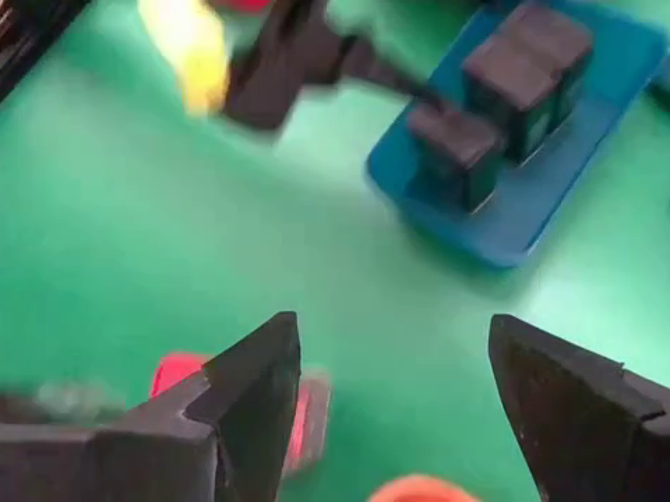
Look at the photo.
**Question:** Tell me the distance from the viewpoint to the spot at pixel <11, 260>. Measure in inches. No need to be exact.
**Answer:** 19 inches

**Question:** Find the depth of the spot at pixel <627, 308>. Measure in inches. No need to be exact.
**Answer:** 12 inches

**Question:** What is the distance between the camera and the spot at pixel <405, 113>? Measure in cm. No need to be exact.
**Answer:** 32 centimetres

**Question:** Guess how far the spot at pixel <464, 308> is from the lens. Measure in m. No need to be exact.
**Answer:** 0.33 metres

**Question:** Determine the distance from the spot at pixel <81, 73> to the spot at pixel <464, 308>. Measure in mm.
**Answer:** 520 millimetres

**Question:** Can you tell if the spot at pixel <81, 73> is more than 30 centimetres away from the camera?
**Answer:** yes

